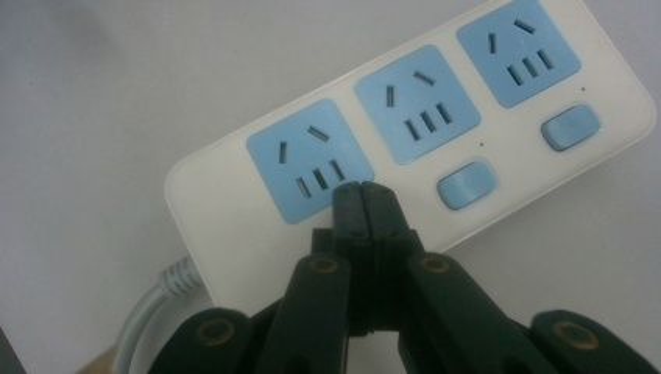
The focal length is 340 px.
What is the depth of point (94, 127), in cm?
14.8
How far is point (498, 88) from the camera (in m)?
0.12
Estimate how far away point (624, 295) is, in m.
0.14
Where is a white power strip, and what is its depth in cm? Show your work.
Pixel: (487, 111)
Edges: (196, 264), (615, 49)
Apparent span = √((615 - 196)² + (264 - 49)²) = 471 px
Physical span ≈ 16.3 cm
Distance = focal length × physical span / apparent span = 340 × 16.3 / 471 = 11.8 cm
